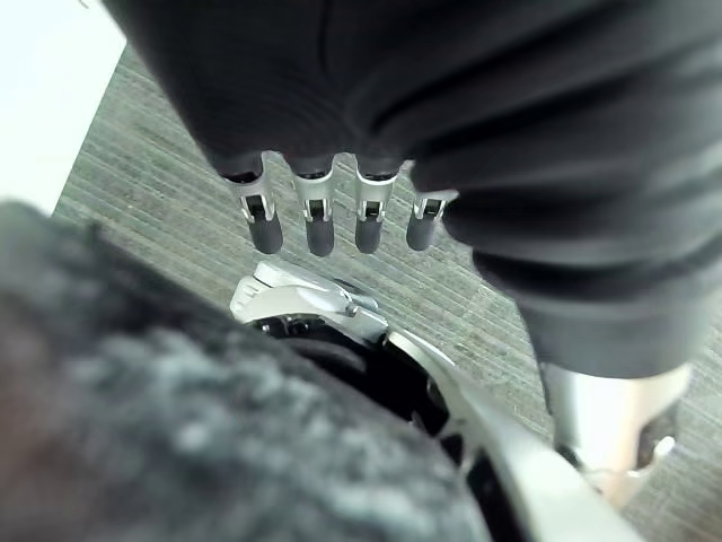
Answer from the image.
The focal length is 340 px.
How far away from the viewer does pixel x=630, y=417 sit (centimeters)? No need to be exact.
~7cm
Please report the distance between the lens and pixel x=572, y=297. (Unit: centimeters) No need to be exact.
~6cm
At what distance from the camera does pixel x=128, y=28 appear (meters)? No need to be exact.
~0.06m
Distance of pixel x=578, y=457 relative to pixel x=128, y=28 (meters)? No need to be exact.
~0.14m
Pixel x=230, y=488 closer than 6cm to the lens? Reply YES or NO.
YES
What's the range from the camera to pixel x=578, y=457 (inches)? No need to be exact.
~3in
